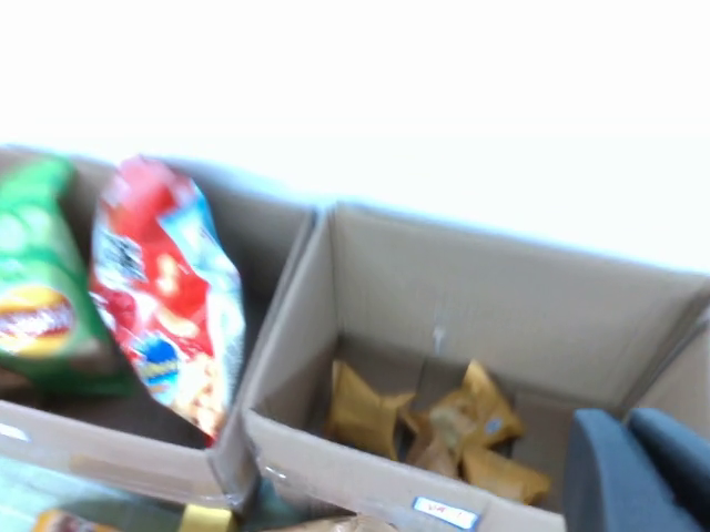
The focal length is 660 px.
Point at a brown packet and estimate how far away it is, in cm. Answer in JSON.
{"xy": [363, 416], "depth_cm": 54.8}
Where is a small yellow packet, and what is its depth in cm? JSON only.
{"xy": [474, 415], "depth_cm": 56.6}
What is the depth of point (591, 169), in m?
0.43
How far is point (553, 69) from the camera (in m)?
0.38
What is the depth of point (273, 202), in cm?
54.8
